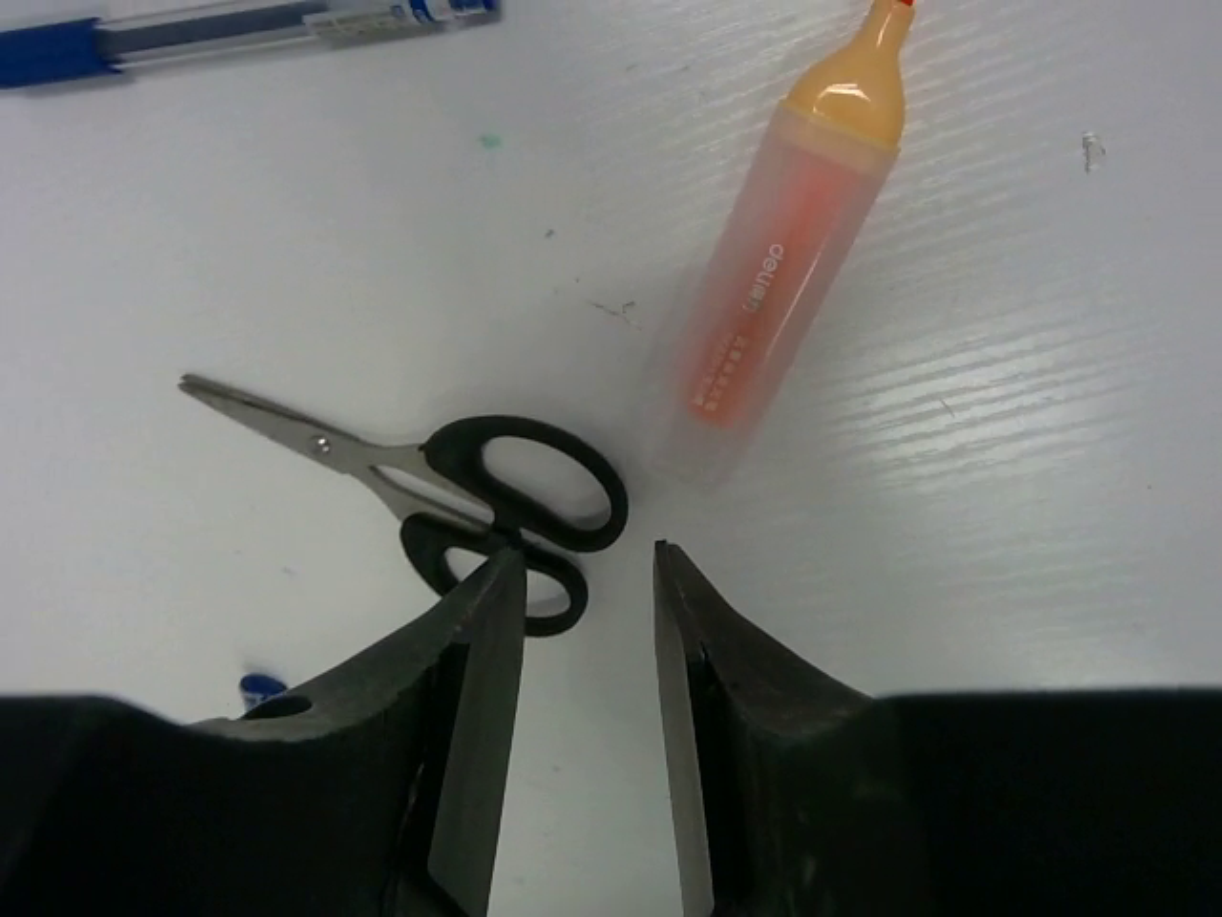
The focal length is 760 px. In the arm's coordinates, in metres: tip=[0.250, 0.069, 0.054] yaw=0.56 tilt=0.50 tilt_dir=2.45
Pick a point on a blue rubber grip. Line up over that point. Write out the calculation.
Blue rubber grip: pixel (41, 56)
Going straight down, the gripper lands at: (618, 487)
Gap right in the picture ≈ -0.121 m
Gap up in the picture ≈ 0.096 m
Picture right, in the arm's axes = (cos(yaw), sin(yaw)) = (cos(0.56), sin(0.56)) = (0.847, 0.531)
Picture up, in the arm's axes = (-sin(yaw), cos(yaw)) = (-0.531, 0.847)
Move = gap right × picture right + gap up × picture up = -0.121 × (0.847, 0.531) + 0.096 × (-0.531, 0.847) = (-0.153, 0.017) m
Goal = tip + move = (0.250, 0.069) + (-0.153, 0.017) = (0.097, 0.086) m
Distance to move = √((-0.153)² + 0.017²) = 0.154 m
Lined up to begin with (within 0.02 m)? 0.154 ≥ 0.02, so no
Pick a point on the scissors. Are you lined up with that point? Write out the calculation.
Scissors: pixel (447, 463)
Going straight down, the gripper lands at: (618, 487)
Gap right in the picture ≈ -0.042 m
Gap up in the picture ≈ 0.004 m
Picture right, in the arm's axes = (cos(yaw), sin(yaw)) = (cos(0.56), sin(0.56)) = (0.847, 0.531)
Picture up, in the arm's axes = (-sin(yaw), cos(yaw)) = (-0.531, 0.847)
Move = gap right × picture right + gap up × picture up = -0.042 × (0.847, 0.531) + 0.004 × (-0.531, 0.847) = (-0.038, -0.019) m
Goal = tip + move = (0.250, 0.069) + (-0.038, -0.019) = (0.212, 0.050) m
Distance to move = √((-0.038)² + (-0.019)²) = 0.042 m
Lined up (within 0.02 m)? 0.042 ≥ 0.02, so no
